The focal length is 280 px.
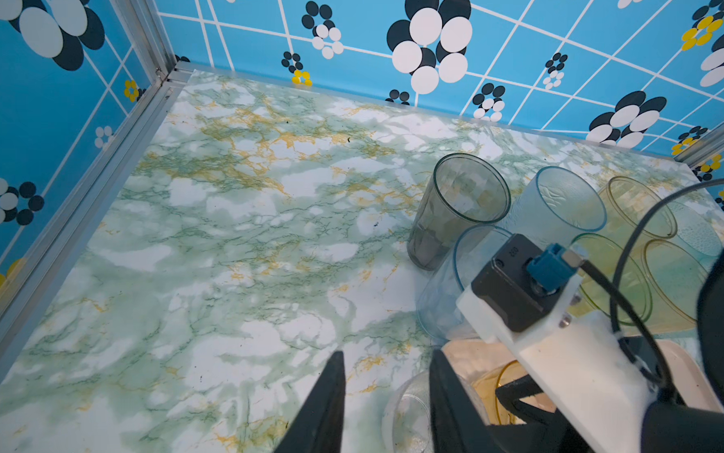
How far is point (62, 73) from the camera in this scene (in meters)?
0.365

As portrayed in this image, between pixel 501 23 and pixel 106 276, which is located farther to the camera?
pixel 501 23

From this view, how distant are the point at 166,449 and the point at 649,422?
33.6 centimetres

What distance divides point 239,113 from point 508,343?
0.473 meters

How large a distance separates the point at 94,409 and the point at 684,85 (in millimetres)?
1015

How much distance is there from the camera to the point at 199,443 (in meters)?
0.267

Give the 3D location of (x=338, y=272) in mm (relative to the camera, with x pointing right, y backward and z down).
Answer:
(-26, -353, 52)

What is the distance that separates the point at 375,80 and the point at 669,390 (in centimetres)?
54.2

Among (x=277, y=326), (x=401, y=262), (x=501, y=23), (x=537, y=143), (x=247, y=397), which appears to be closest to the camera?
(x=247, y=397)

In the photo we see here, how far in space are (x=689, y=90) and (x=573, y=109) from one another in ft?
0.771

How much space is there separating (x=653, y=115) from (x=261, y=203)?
2.760 ft

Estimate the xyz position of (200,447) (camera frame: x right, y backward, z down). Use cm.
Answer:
(-13.7, -26.5, 17.6)

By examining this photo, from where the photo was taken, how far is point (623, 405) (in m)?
0.115

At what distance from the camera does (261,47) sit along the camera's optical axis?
48.8 centimetres

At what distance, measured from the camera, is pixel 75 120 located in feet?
1.276

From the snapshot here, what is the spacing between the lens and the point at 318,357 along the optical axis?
12.14 inches

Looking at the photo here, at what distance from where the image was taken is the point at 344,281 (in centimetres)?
35.0

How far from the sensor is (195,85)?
46.7 cm

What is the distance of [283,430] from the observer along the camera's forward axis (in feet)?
0.910

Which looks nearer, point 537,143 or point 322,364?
point 322,364

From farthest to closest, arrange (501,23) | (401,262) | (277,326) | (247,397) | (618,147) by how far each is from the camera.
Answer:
(618,147), (501,23), (401,262), (277,326), (247,397)

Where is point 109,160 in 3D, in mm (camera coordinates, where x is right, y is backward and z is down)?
(-353, -418, -89)

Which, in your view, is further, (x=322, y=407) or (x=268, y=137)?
(x=268, y=137)
